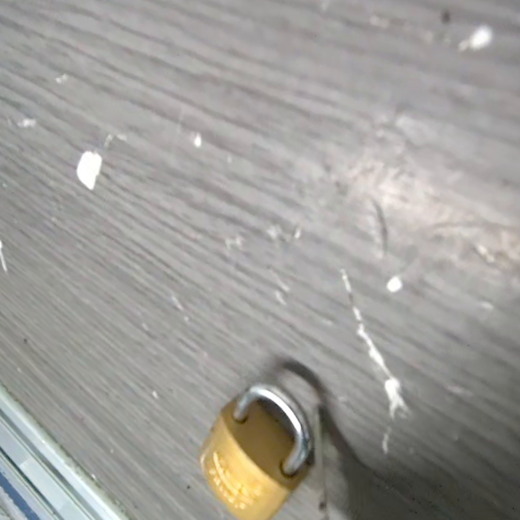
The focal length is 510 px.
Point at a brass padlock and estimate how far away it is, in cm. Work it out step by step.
Location: (253, 457)
Edges: (216, 419), (298, 485)
Size in the image = √((298 - 216)² + (485 - 419)²) = 105 px
Actual size ≈ 2.0 cm
Depth = focal length · actual size / size in the image = 510 · 2.0 / 105 = 9.7 cm
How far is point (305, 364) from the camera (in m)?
0.096
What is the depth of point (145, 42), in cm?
9.3
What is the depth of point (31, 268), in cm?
15.4
